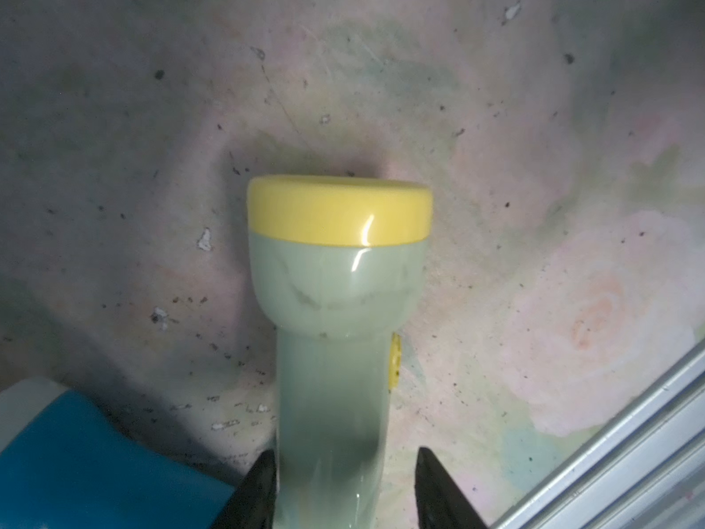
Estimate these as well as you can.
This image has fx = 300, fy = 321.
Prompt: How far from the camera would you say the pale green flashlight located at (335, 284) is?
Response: 6.3 centimeters, roughly.

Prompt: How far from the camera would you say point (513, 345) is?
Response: 12.1 centimeters, roughly.

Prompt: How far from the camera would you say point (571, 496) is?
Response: 14.8 centimeters, roughly.

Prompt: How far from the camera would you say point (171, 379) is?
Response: 10.7 centimeters, roughly.

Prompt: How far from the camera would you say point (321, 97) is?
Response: 9.2 centimeters, roughly.

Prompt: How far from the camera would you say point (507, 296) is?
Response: 11.5 centimeters, roughly.

